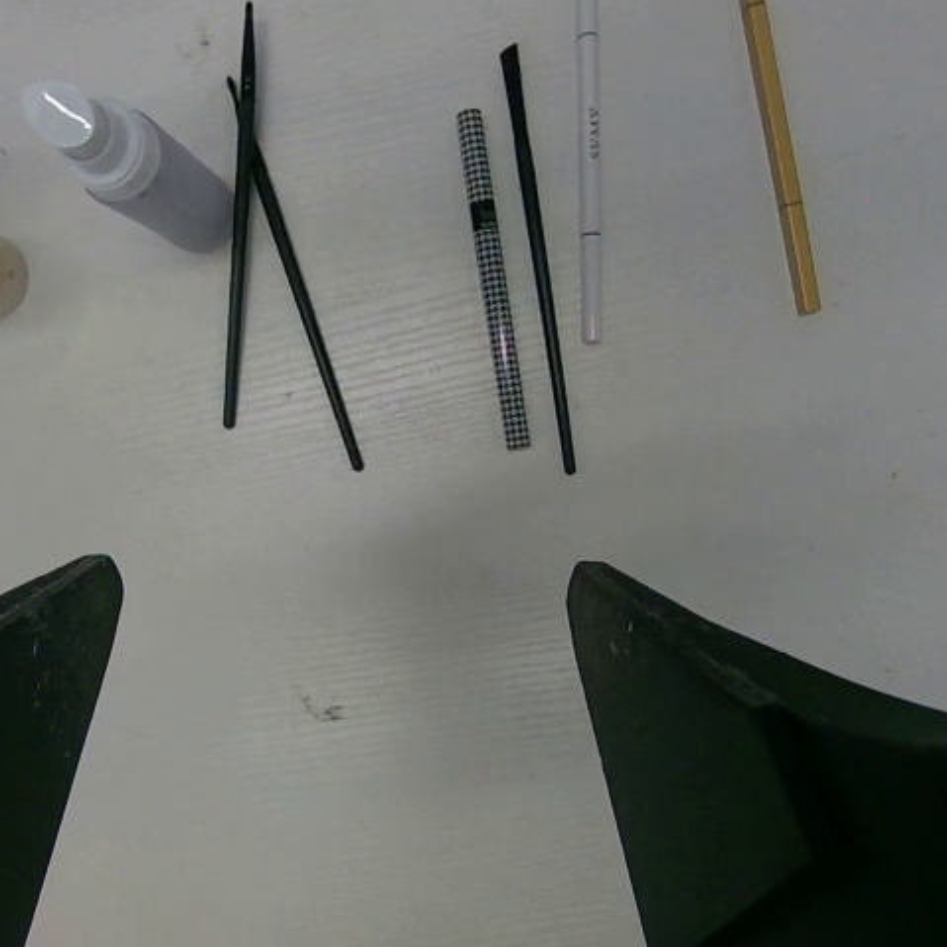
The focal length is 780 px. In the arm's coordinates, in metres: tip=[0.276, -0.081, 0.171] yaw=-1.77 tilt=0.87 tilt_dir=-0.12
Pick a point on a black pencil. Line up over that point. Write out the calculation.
Black pencil: at (513, 82)
Spot straight below the gripper: (397, 520)
Gap right in the image ≈ 0.044 m
Gap up in the image ≈ 0.165 m
Image right, in the arm's axes = (cos(yaw), sin(yaw)) = (cos(-1.77), sin(-1.77)) = (-0.198, -0.980)
Image up, in the arm's axes = (-sin(yaw), cos(yaw)) = (0.980, -0.198)
Move = gap right · image right + gap up · image up = 0.044 · (-0.198, -0.980) + 0.165 · (0.980, -0.198) = (0.153, -0.076) m
Goal = tip + move = (0.276, -0.081) + (0.153, -0.076) = (0.429, -0.157) m
Distance to move = √(0.153² + (-0.076)²) = 0.171 m
Lined up before moving (within 0.02 m)? 0.171 ≥ 0.02, so no
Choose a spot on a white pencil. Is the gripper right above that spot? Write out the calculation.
White pencil: at (588, 86)
Spot straight below the gripper: (397, 520)
Gap right in the image ≈ 0.071 m
Gap up in the image ≈ 0.162 m
Image right, in the arm's axes = (cos(yaw), sin(yaw)) = (cos(-1.77), sin(-1.77)) = (-0.198, -0.980)
Image up, in the arm's axes = (-sin(yaw), cos(yaw)) = (0.980, -0.198)
Move = gap right · image right + gap up · image up = 0.071 · (-0.198, -0.980) + 0.162 · (0.980, -0.198) = (0.145, -0.102) m
Goal = tip + move = (0.276, -0.081) + (0.145, -0.102) = (0.421, -0.183) m
Distance to move = √(0.145² + (-0.102)²) = 0.177 m
Lined up (within 0.02 m)? 0.177 ≥ 0.02, so no
